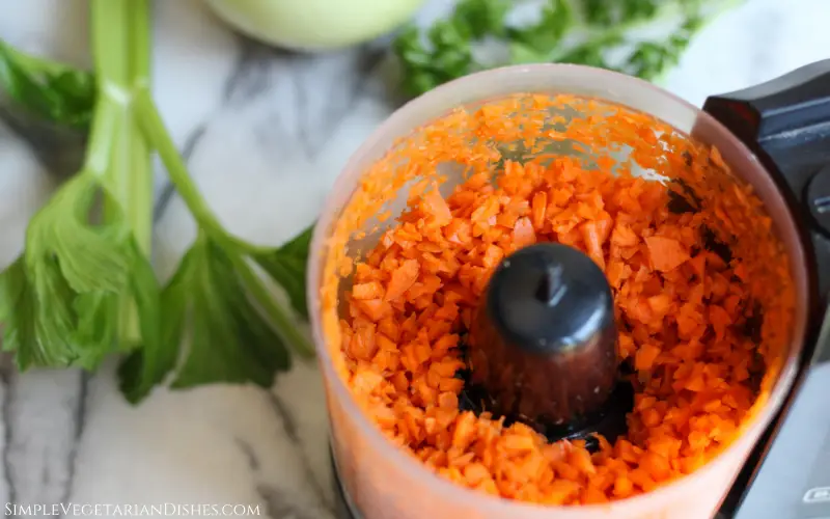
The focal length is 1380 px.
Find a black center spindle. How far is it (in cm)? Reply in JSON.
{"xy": [549, 345], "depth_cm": 33.5}
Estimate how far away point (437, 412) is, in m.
0.357
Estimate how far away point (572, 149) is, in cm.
39.9
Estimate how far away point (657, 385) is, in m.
0.368
